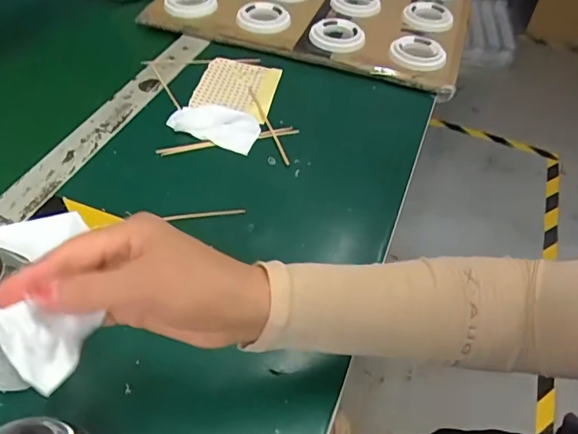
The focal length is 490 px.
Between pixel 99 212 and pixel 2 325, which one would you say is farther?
pixel 99 212

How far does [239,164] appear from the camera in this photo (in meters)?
0.520

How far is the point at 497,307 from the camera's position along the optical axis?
31.3 centimetres

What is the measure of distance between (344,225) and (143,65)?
0.466 m

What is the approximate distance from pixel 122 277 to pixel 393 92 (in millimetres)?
511

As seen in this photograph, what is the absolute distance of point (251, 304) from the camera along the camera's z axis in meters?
0.255

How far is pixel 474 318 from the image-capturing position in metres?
0.312

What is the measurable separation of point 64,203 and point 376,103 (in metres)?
0.425

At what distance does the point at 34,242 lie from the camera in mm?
405

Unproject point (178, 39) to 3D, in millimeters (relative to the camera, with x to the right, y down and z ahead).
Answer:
(-155, -248, 688)

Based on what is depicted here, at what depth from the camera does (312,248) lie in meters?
0.951

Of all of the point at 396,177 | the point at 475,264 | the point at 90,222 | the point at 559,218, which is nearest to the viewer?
the point at 475,264

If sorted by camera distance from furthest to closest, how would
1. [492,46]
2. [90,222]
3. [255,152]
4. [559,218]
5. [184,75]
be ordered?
[492,46]
[559,218]
[184,75]
[255,152]
[90,222]

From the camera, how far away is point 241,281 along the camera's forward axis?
259mm

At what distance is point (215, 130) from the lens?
1.733 ft

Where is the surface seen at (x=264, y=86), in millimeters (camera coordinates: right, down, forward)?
(-31, -162, 613)

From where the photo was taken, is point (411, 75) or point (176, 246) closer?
point (176, 246)

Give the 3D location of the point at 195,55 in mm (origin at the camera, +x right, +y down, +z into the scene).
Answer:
(-121, -210, 640)

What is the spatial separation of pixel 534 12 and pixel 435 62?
2265mm

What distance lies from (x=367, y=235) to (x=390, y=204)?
0.081 metres

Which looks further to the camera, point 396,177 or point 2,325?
point 396,177

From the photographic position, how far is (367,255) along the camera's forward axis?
3.359ft

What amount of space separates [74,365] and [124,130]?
32.6 cm
